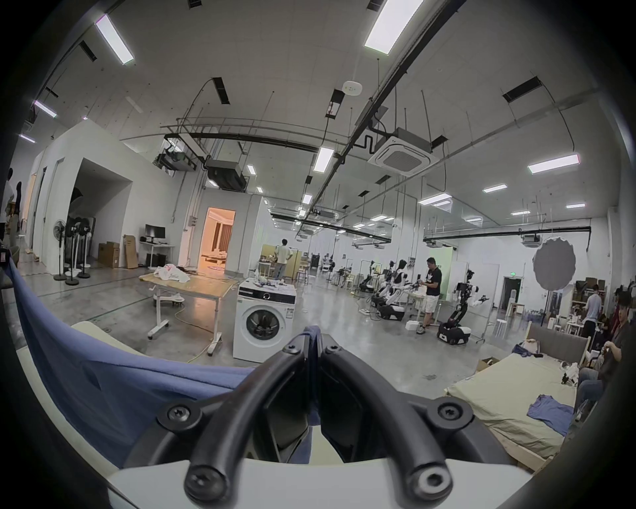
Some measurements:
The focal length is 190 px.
Depth reading at the spot at pixel (227, 113)? Roughly is fine.
4.4 m
Compute the norm of the vector from the spot at pixel (154, 296) to the spot at pixel (237, 275). Roughly is fine.
4.1 m
How much farther off is the spot at pixel (474, 175) than the spot at pixel (430, 333)? Roughly is fine.
1.3 m
I want to know how far the spot at pixel (154, 296) is from the camera. Roughly is fine.
2.2 m
the depth at the spot at pixel (162, 229)? Roughly is fine.
4.5 m
What is the true 3D distance from the spot at pixel (162, 229) to the spot at pixel (474, 175)? Roughly is fine.
10.6 m
So how far away from us is the spot at pixel (237, 275) in this picture? Roughly is fine.
6.3 m
